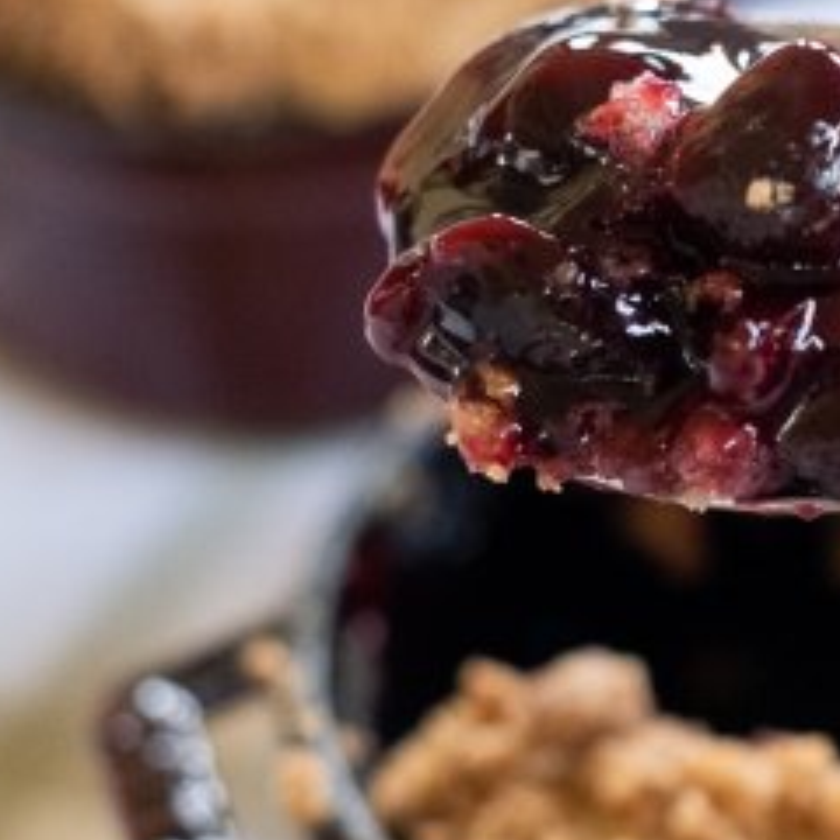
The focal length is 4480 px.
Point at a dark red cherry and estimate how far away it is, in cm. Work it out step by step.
Pixel: (519, 313)
Edge pixels: (376, 285), (677, 341)
Size in the image = √((677 - 376)² + (341 - 285)²) = 306 px
Real size ≈ 2.3 cm
Distance = focal length · real size / size in the image = 4480 · 2.3 / 306 = 33.7 cm
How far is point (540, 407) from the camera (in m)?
0.336
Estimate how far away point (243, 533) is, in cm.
47.2
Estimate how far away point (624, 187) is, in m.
0.336
